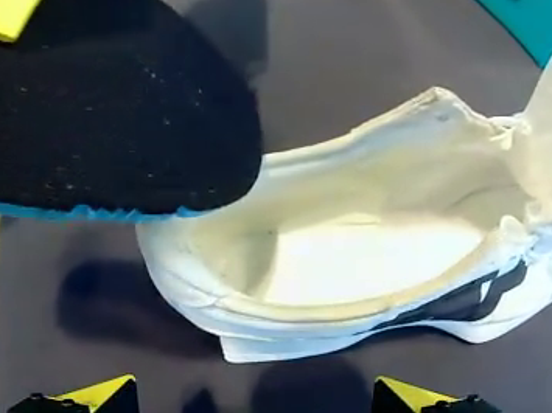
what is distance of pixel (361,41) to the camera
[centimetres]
The depth is 30.1 cm.
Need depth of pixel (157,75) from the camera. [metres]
Looks like 0.084 m.
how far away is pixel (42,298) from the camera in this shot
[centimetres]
That's 21.0 cm.
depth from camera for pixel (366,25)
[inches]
12.4 in, roughly.
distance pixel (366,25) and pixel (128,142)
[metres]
Around 0.338 m, point to point.
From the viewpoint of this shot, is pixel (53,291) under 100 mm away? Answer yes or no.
no
